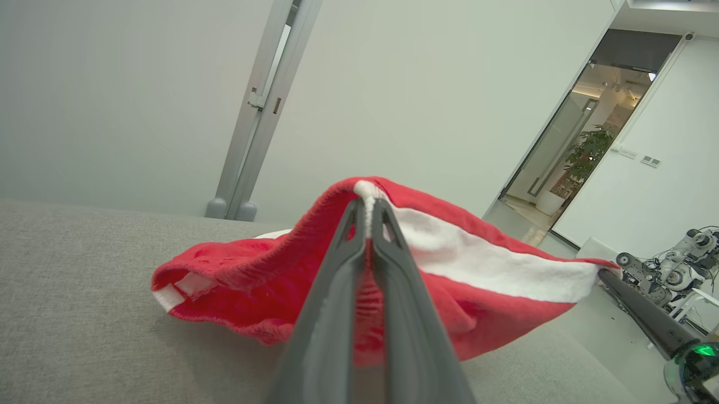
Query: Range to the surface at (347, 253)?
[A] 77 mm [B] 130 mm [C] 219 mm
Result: [A]
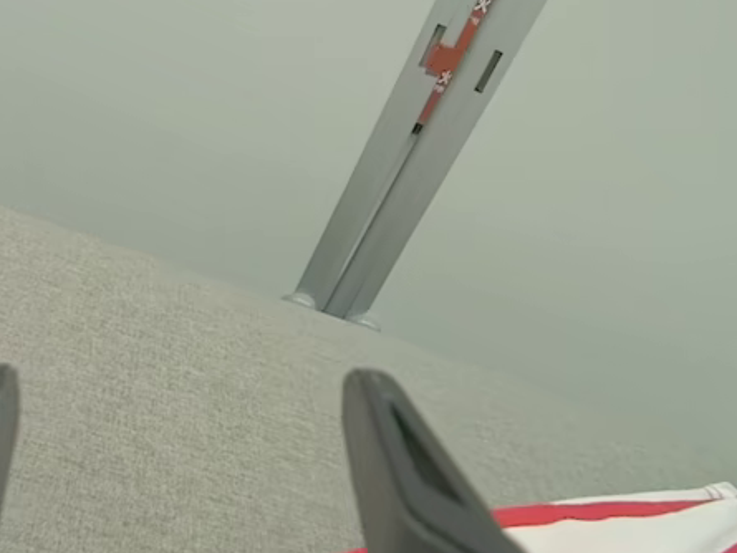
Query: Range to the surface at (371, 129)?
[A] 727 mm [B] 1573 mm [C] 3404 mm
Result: [A]
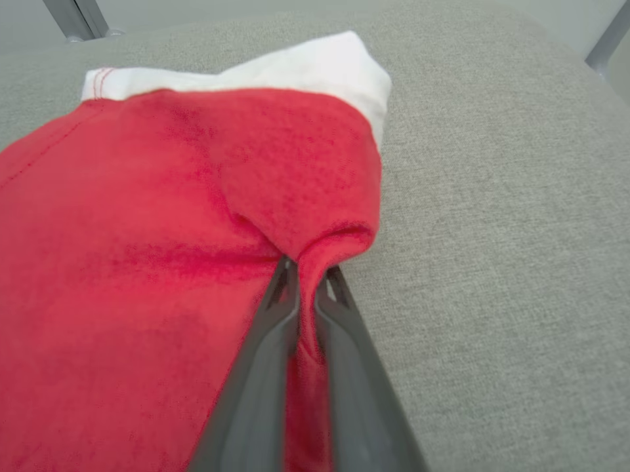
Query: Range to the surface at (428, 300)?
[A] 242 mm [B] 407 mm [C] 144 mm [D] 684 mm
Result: [C]
